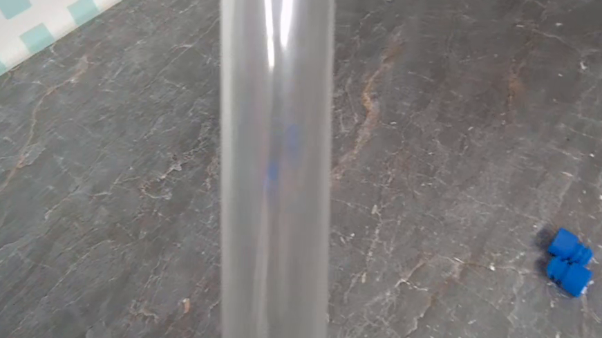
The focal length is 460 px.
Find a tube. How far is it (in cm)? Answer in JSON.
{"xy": [283, 20], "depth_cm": 6.1}
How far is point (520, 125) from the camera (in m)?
0.340
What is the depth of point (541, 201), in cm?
30.4
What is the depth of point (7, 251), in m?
0.356
